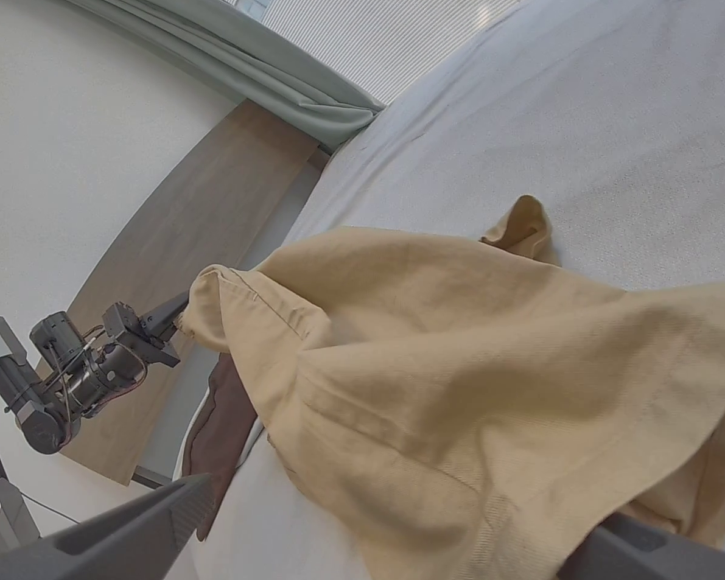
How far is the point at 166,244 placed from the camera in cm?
92.5

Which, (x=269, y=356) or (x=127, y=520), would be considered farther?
(x=269, y=356)

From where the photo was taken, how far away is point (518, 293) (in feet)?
0.50

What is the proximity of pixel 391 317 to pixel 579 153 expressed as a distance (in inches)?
8.09

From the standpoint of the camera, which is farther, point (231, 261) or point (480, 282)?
point (231, 261)

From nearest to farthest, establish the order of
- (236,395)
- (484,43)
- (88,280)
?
1. (236,395)
2. (484,43)
3. (88,280)

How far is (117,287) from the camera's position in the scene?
0.80m

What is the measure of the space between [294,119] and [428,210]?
1.07m

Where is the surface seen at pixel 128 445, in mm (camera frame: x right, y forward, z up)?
(-667, 695, -427)

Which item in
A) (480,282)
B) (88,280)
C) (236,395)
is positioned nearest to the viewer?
(480,282)

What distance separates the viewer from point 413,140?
591 mm

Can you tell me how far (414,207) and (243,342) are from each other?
0.917 ft

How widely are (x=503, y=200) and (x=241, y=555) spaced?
47.0 cm

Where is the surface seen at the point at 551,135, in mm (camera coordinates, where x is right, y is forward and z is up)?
(179, 261, 151)

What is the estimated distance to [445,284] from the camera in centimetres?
18.0

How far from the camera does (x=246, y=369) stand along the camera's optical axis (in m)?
0.23

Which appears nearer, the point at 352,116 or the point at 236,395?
the point at 236,395

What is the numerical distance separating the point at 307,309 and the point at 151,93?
1456 mm

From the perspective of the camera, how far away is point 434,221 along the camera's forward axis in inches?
13.68

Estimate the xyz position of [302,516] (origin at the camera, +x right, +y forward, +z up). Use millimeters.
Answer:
(-56, 243, -207)

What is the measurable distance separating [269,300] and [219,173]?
3.495 feet

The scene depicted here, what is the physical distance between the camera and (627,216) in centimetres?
15.8

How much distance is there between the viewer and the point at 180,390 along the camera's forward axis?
0.84 meters
